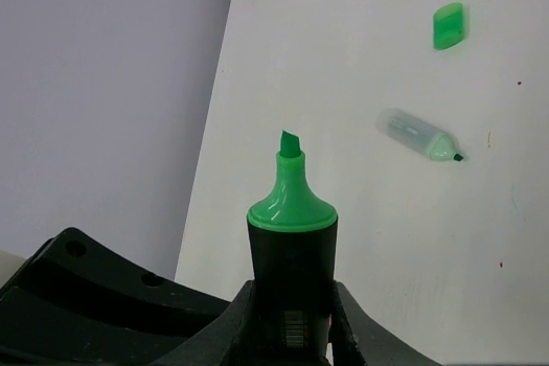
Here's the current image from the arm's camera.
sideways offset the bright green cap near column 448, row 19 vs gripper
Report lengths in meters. 0.131 meters right
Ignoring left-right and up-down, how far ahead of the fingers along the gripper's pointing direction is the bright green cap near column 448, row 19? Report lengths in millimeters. About 287 millimeters
